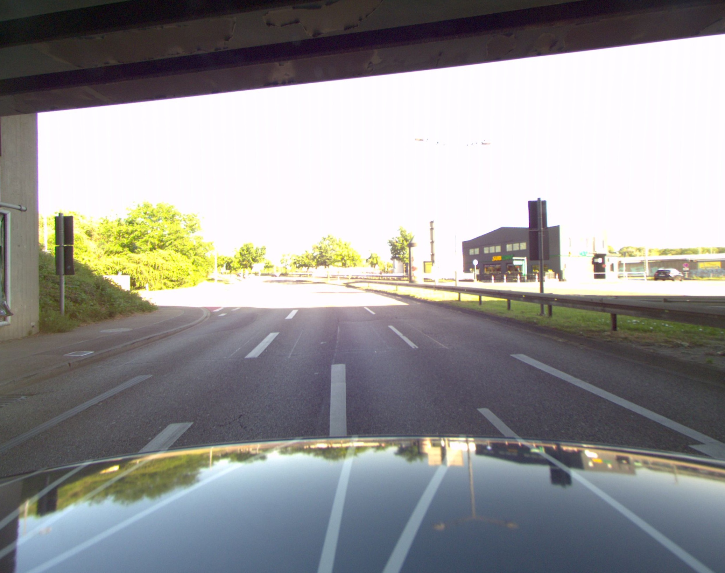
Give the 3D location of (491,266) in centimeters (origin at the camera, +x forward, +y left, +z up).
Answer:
(5526, -2233, 358)

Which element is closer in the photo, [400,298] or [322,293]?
[400,298]

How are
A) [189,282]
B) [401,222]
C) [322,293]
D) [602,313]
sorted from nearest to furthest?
1. [602,313]
2. [322,293]
3. [189,282]
4. [401,222]

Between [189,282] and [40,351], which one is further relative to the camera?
[189,282]

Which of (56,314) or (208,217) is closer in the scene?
(56,314)

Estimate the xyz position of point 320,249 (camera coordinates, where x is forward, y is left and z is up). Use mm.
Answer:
(58823, 7742, 7000)

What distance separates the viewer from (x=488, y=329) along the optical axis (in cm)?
921

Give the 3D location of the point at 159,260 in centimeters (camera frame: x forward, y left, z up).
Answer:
(4189, 2707, 350)

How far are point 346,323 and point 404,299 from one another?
9.38 meters

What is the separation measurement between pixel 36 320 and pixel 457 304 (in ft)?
46.7

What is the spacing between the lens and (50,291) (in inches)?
437

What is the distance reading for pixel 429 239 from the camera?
79.1 ft

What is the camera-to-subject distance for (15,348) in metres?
7.35

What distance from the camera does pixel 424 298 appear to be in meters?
18.1

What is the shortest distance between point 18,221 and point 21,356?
141 inches

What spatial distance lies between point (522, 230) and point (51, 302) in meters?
50.0

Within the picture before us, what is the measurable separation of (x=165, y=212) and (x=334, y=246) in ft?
94.7

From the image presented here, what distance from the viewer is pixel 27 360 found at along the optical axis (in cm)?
636

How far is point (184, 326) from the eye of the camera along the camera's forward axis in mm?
11456

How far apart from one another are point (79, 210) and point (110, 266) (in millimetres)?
45100

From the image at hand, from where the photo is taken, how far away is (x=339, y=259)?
52014 millimetres

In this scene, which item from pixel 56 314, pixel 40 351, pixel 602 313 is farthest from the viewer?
pixel 56 314

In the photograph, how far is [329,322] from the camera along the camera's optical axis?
447 inches
